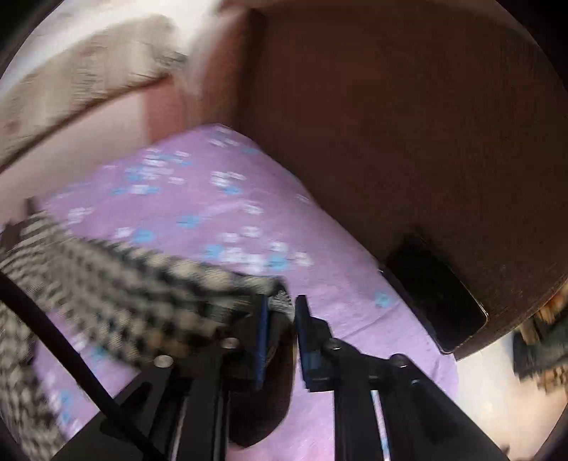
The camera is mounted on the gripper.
Point (319, 366) sits 7 centimetres from the camera.
Between point (132, 86) and point (202, 278), the more distant from the lens is point (132, 86).
The depth of point (261, 176) minus the depth of point (113, 283) comes out to 17 centimetres.
The distance from the camera to point (116, 134) is 36 centimetres.
Along the camera's viewing axis, point (214, 347) is 7 centimetres out.
